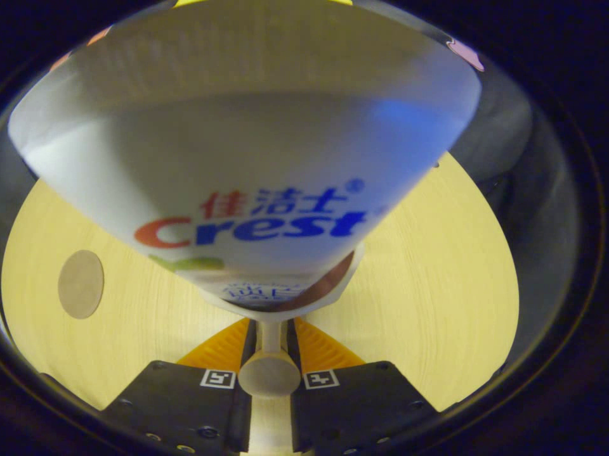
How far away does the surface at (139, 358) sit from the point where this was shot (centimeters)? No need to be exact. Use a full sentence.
Seen from the camera, the surface at (139, 358) lies at a depth of 10 centimeters.
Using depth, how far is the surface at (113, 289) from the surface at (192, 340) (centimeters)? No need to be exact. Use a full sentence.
The actual distance between the surface at (113, 289) and the surface at (192, 340) is close to 10 centimeters.
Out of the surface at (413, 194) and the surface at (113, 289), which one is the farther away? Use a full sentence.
Given the surface at (413, 194) and the surface at (113, 289), the farther one from the lens is the surface at (413, 194).
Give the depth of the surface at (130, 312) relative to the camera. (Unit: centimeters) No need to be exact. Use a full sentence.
The scene depth at the surface at (130, 312) is 12 centimeters.
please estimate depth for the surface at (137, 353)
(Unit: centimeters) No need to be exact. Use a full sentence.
The range from the camera to the surface at (137, 353) is 10 centimeters.
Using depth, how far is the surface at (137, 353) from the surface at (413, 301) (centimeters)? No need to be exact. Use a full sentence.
Between the surface at (137, 353) and the surface at (413, 301), the distance is 27 centimeters.
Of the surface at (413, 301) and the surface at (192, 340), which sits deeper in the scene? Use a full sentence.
Between the surface at (192, 340) and the surface at (413, 301), the one that lies farther from the camera is the surface at (413, 301).
